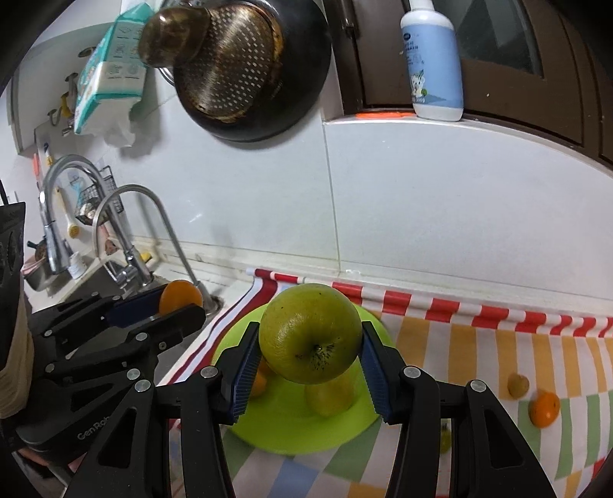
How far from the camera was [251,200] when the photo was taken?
0.34 metres

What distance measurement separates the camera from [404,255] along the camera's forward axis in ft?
0.93

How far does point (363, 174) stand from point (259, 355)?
0.713 ft

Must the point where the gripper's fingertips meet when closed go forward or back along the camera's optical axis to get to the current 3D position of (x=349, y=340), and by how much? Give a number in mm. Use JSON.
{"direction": "back", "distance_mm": 30}

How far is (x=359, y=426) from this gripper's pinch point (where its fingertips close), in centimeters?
13.7

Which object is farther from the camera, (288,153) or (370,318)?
(370,318)

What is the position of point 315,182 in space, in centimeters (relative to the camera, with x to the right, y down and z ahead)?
(0.7, -9.9, 27.7)

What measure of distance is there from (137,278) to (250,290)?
348mm

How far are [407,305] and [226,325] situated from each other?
0.26m

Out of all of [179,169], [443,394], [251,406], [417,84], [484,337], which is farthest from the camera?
[179,169]

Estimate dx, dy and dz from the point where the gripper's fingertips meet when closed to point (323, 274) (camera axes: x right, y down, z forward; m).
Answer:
(0.019, -0.021, 0.215)

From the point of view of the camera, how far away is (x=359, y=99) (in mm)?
248

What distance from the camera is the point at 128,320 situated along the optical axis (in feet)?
0.41

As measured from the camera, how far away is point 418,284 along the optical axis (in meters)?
0.29

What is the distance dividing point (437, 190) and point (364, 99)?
0.15 metres

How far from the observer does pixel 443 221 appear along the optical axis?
9.31 inches

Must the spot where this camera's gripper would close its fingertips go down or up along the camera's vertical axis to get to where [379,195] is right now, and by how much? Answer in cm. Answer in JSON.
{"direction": "up", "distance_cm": 11.4}

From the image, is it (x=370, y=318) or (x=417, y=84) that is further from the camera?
(x=370, y=318)

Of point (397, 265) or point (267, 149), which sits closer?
point (267, 149)

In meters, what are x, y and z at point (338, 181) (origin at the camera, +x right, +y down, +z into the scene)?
(0.034, -0.097, 0.264)

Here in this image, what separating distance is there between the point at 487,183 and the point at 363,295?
21.3cm

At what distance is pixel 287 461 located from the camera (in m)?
0.17

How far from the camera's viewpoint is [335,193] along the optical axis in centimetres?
27.6

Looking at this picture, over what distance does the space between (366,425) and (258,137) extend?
0.34 meters

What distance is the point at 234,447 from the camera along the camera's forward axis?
0.18 metres

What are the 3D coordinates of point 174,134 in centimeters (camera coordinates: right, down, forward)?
(-23.5, -22.3, 31.3)

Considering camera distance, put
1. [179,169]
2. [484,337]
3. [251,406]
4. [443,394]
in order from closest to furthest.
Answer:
1. [443,394]
2. [251,406]
3. [484,337]
4. [179,169]
